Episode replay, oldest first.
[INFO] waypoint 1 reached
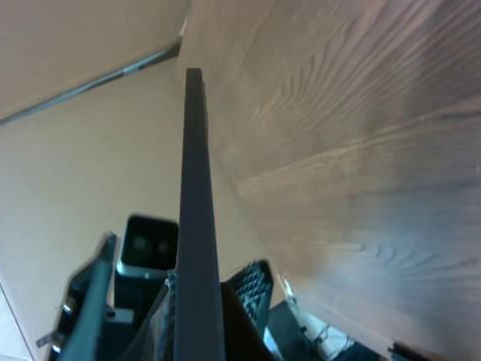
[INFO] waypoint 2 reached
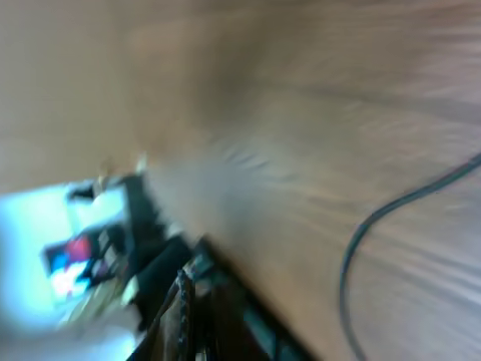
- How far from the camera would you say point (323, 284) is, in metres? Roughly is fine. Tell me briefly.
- About 0.33 m from the camera.
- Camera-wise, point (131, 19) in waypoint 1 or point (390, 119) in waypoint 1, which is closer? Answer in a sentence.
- Point (390, 119) in waypoint 1 is nearer the lens.
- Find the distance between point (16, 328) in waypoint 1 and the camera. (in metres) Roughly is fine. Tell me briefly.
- Looks like 0.76 m.
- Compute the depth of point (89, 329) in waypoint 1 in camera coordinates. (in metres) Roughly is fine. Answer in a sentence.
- It's roughly 0.14 m from the lens.
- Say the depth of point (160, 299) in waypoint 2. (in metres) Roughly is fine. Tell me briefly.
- About 0.42 m from the camera.
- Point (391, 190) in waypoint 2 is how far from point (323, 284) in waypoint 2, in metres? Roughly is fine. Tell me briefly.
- 0.13 m
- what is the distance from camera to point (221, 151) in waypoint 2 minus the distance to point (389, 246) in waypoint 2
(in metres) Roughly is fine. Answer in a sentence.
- Point (221, 151) in waypoint 2 is farther by 0.20 m.
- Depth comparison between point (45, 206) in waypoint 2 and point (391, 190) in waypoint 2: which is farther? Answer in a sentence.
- Point (45, 206) in waypoint 2 is farther.
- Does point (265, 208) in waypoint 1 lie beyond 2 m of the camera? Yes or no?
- no
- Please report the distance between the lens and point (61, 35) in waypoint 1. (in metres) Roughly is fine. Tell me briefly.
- 0.60 m, roughly.
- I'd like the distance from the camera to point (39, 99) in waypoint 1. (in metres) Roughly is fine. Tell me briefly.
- 0.77 m, roughly.
